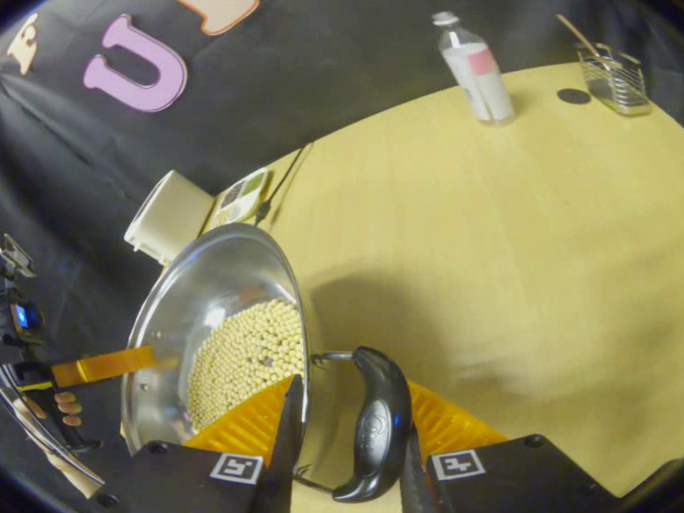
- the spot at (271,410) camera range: 10.4 centimeters
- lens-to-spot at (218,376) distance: 25.1 centimeters
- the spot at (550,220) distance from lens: 22.6 centimeters
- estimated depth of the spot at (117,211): 77.5 centimeters
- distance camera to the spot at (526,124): 29.4 centimeters
